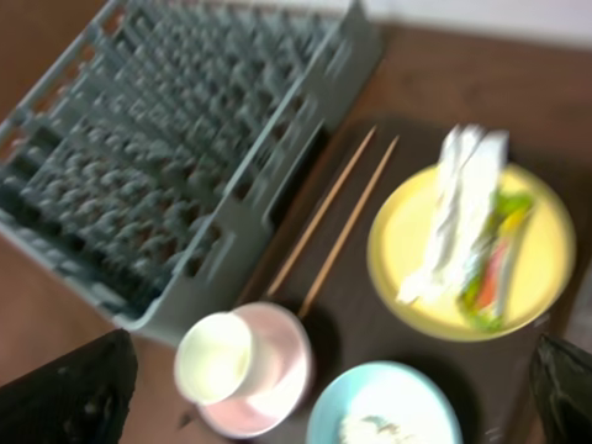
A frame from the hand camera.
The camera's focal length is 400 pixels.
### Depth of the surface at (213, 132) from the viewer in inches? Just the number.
23.6

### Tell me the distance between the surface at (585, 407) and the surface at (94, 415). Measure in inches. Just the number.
3.7

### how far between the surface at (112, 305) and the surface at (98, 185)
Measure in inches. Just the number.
11.2

